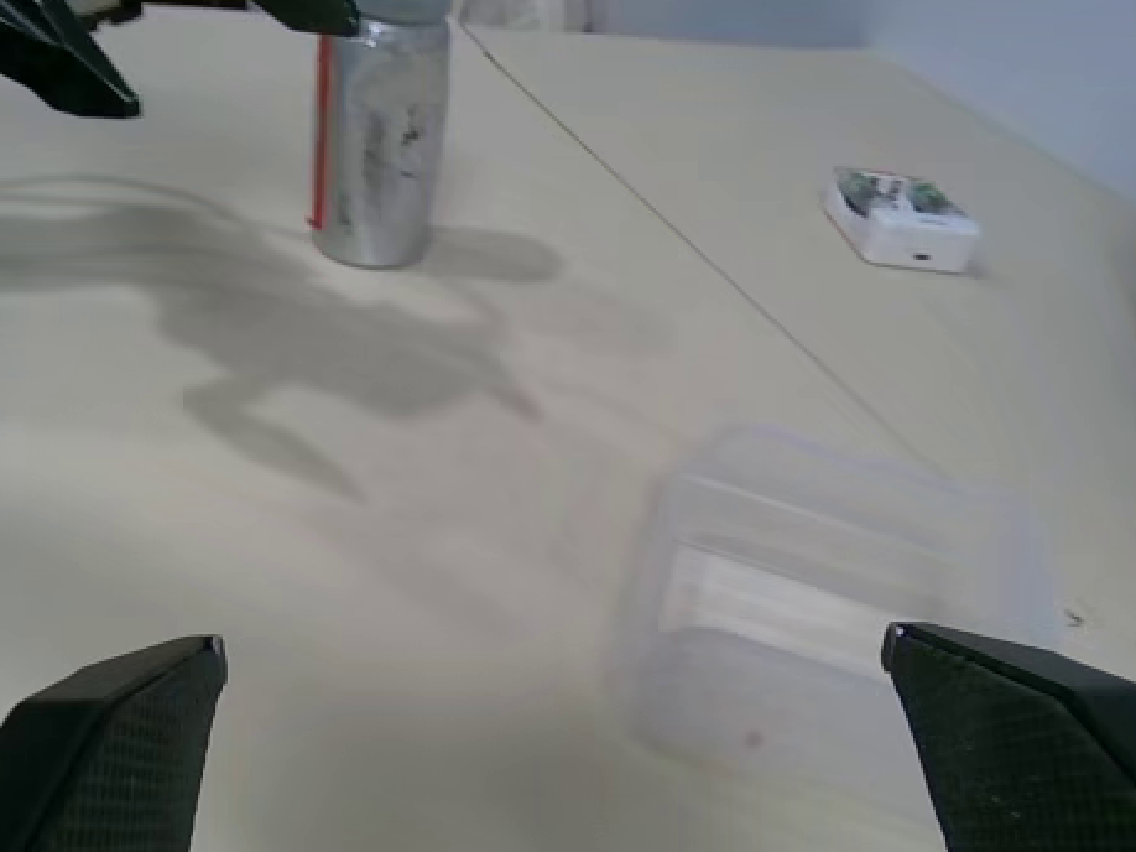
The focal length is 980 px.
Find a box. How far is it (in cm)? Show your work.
Pixel: (899, 219)
Opposite edges: (828, 211), (978, 230)
Size in pixels = √((978 − 828)² + (230 − 211)²) = 151 px
True size ≈ 8.0 cm
Depth = focal length × true size ÷ size in pixels = 980 × 8.0 ÷ 151 = 51.9 cm
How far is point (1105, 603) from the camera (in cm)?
34.1
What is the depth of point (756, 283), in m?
0.489
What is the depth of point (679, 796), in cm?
25.6
